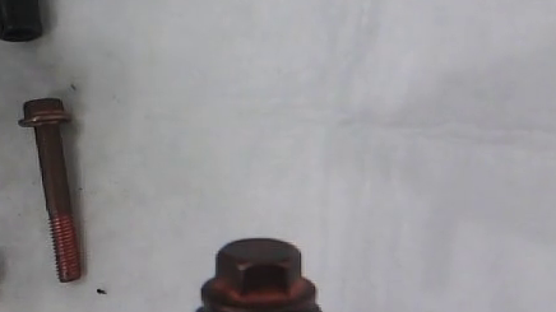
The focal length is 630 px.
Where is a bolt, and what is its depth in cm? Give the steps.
Location: (43, 115)
Edge pixels: (43, 100), (56, 266)
Span in pixels = √((56 - 43)² + (266 - 100)²) = 167 px
True span ≈ 6.6 cm
Distance from the camera = focal length × true span / span in pixels = 630 × 6.6 / 167 = 24.9 cm
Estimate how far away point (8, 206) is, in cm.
26.3
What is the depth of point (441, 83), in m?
0.242
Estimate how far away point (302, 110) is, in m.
0.249
